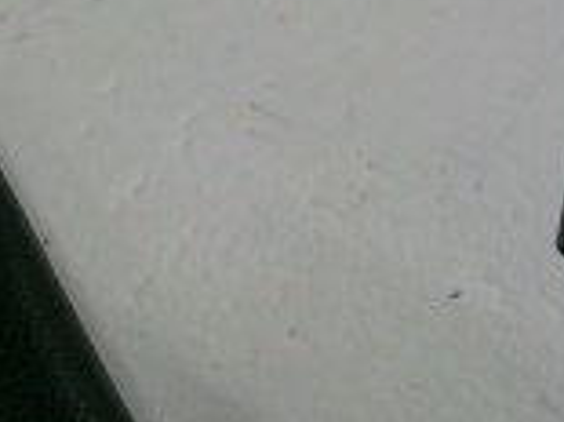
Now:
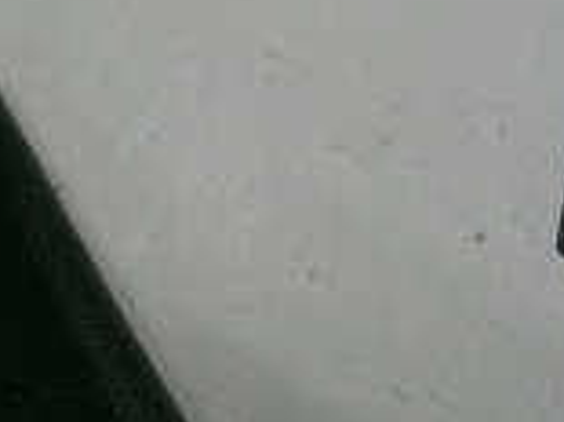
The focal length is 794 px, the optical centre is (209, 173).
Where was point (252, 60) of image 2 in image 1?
[237, 113]
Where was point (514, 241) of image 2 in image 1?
[489, 300]
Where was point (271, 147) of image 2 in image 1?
[254, 202]
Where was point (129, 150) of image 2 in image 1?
[115, 204]
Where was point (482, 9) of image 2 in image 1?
[459, 63]
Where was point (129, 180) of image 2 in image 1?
[115, 234]
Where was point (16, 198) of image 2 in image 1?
[4, 257]
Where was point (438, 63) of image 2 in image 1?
[417, 118]
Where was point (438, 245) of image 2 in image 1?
[415, 303]
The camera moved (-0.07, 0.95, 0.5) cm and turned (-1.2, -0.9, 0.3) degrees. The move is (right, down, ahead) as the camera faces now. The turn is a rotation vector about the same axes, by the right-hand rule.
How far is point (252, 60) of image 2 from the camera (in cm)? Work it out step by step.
In image 1: (237, 113)
Lens distortion: small
With the camera's turn undone = (237, 113) rotated by (1.2, 0.9, -0.3) degrees = (249, 96)
Shift in y = 96 - 60 = 36 px
Pixels from centre = 96 - 173 = -77 px
Depth = (focal length · move down - pixels from centre · move ahead) / shift = (794 · 0.95 - (-77) · 0.5) / 36 = (754.3 - (-38.5)) / 36 = 792.8 / 36 = 22.0 cm
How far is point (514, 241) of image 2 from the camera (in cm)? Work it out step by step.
In image 1: (489, 300)
Lens distortion: small
With the camera's turn undone = (489, 300) rotated by (1.2, 0.9, -0.3) degrees = (503, 282)
Shift in y = 282 - 241 = 41 px
Pixels from centre = 282 - 173 = 109 px
Depth = (focal length · move down - pixels from centre · move ahead) / shift = (794 · 0.95 - 109 · 0.5) / 41 = (754.3 - 54.5) / 41 = 699.8 / 41 = 17.1 cm
